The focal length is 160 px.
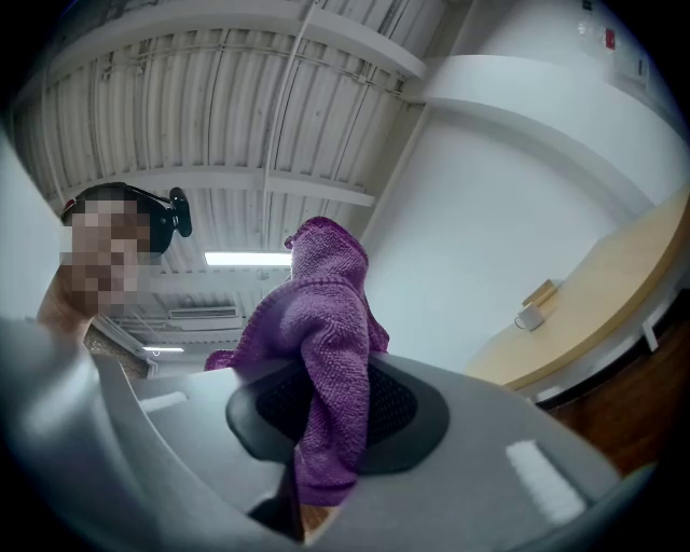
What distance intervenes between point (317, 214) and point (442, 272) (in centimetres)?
167.2

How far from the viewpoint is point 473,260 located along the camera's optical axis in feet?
3.486

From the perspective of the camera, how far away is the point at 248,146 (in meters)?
1.255

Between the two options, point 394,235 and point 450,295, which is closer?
point 450,295

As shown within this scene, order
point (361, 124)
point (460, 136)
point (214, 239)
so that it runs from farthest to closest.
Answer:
point (214, 239) → point (361, 124) → point (460, 136)

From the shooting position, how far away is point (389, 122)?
4.780ft

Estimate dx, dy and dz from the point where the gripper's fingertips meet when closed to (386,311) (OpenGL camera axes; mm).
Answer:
(552, -455, -1878)

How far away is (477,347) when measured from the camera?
100.4 centimetres

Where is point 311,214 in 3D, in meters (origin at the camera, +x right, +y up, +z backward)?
(-0.431, 0.762, -2.114)

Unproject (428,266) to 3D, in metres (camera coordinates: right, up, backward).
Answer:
(0.809, 0.036, -1.446)

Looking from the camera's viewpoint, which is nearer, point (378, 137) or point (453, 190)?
point (453, 190)

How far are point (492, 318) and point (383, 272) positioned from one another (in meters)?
1.290

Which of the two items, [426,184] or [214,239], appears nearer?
[426,184]

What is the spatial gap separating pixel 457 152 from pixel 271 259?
212.8 cm

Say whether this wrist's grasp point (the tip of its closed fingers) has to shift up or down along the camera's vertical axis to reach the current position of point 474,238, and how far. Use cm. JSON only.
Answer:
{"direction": "up", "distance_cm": 29.7}

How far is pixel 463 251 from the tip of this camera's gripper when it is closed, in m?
1.433

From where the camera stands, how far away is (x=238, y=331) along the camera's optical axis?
10.514ft

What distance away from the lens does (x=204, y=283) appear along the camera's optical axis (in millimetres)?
2184

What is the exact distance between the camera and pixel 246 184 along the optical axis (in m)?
1.370

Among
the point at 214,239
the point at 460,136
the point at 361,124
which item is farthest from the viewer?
the point at 214,239

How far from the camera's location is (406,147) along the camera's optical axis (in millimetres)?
1408

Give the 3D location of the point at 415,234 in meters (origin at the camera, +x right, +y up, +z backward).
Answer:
(0.737, 0.368, -1.564)

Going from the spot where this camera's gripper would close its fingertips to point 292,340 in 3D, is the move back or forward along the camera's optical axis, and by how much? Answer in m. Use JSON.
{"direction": "back", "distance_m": 0.025}

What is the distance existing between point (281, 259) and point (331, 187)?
3.244ft

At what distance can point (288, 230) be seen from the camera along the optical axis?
86.11 inches

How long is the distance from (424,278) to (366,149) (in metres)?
1.598

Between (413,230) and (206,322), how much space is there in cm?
389.4
